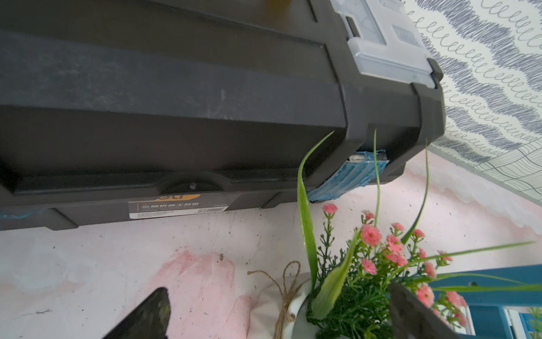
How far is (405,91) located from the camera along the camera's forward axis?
15.8cm

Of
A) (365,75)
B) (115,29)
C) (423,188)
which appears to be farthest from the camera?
(423,188)

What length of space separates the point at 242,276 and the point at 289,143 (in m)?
0.16

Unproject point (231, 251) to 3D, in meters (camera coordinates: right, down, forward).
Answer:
(-0.041, 0.080, 0.251)

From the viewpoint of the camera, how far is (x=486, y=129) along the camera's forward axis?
440mm

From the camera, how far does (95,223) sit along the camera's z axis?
8.52 inches

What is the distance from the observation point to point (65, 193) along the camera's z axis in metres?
0.13

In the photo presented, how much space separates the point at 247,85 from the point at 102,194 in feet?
0.32

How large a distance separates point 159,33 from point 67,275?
0.21m

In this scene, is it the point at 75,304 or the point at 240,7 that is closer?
the point at 240,7

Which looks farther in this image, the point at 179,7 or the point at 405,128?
the point at 405,128

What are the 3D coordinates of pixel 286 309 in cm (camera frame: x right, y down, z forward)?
(1.2, 9.7, 17.6)

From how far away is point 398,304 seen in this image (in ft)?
0.29

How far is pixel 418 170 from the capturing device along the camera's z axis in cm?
42.2

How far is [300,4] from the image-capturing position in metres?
0.15

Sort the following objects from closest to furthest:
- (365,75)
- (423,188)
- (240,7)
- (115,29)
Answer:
1. (115,29)
2. (240,7)
3. (365,75)
4. (423,188)

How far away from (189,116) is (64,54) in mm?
45

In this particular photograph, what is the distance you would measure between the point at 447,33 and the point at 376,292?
1.195 ft

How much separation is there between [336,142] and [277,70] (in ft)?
0.18

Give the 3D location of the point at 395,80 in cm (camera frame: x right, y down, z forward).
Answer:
(8.5, -5.7, 15.8)

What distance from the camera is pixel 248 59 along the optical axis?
11.5 cm

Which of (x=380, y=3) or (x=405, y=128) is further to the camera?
(x=380, y=3)

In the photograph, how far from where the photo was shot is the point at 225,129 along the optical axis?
117mm
